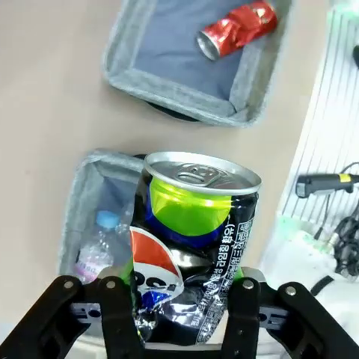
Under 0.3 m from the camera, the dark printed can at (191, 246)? yep
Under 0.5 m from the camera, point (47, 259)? yep
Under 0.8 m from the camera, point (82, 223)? yep
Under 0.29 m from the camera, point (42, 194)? nope
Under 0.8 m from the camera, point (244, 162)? yep
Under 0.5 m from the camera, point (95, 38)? yep
